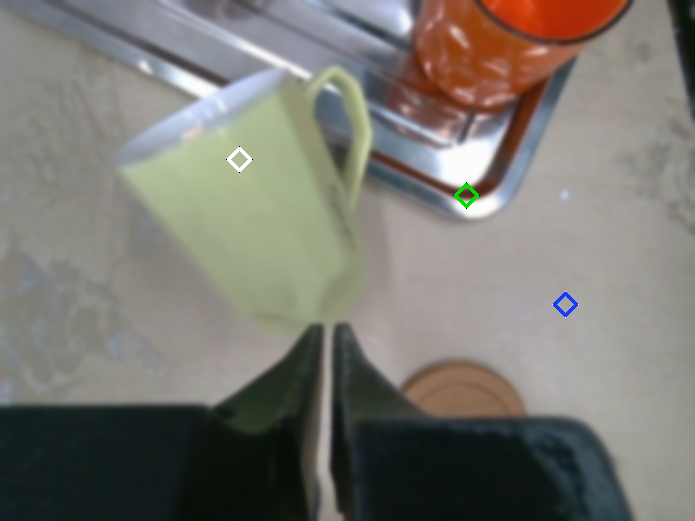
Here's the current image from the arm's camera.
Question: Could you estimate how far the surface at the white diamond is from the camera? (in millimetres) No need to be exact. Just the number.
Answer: 142

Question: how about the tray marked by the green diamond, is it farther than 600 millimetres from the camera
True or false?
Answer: False

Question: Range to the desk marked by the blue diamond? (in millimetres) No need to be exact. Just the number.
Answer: 269

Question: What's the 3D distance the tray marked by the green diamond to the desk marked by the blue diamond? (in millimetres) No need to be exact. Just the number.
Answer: 95

